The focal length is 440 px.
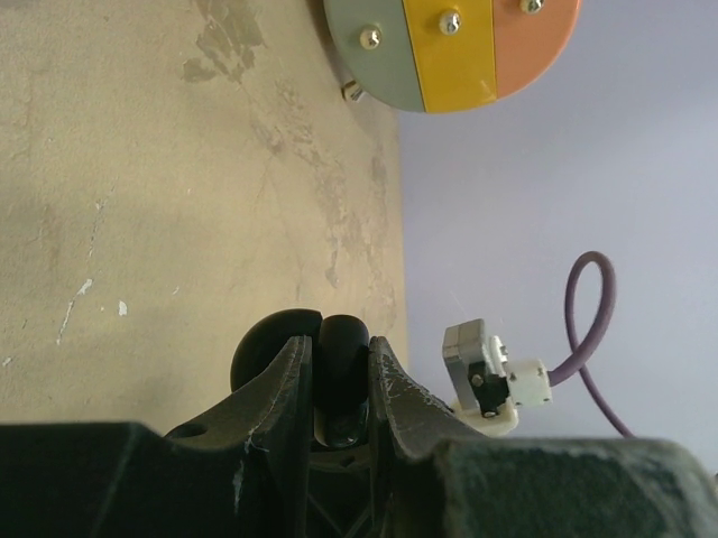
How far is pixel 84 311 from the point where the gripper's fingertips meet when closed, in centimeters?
11.9

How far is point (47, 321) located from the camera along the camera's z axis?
17.1 cm

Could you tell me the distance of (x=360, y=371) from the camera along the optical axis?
0.11 m

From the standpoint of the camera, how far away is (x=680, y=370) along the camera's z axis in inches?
27.38

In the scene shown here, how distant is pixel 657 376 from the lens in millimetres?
704

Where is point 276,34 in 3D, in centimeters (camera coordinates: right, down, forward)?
(-7.5, -20.2, 36.6)

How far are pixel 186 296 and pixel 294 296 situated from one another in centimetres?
13.5

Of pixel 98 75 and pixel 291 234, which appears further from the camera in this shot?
pixel 291 234

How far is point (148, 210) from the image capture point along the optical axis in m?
0.22

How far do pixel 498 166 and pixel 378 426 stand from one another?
30.20 inches

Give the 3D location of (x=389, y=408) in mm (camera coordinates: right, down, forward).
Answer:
(5, 27, 85)

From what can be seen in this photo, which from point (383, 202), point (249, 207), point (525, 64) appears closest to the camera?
point (249, 207)

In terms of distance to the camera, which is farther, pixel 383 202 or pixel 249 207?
pixel 383 202

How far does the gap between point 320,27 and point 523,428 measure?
0.70m

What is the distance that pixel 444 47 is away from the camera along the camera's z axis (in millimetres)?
437

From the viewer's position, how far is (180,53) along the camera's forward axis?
25.1 cm

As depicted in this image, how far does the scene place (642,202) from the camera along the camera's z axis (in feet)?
2.32

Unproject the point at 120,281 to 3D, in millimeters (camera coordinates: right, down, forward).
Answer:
(-116, 4, 205)

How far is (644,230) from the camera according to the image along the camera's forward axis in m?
0.71

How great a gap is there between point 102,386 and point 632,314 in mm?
764

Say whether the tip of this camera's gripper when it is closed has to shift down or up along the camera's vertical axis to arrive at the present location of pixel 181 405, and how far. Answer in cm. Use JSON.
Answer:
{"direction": "down", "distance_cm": 4.8}

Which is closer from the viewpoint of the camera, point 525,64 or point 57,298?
point 57,298

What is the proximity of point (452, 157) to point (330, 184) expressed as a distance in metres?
0.40

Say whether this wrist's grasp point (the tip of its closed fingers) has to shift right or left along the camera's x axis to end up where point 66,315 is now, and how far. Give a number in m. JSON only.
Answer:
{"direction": "left", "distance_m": 0.115}

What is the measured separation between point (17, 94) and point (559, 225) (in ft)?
2.44

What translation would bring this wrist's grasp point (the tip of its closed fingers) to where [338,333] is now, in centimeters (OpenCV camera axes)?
(0.0, -0.5, -0.9)

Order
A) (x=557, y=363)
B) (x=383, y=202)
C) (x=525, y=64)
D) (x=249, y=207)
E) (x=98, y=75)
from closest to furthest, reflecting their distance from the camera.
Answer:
1. (x=98, y=75)
2. (x=249, y=207)
3. (x=525, y=64)
4. (x=383, y=202)
5. (x=557, y=363)
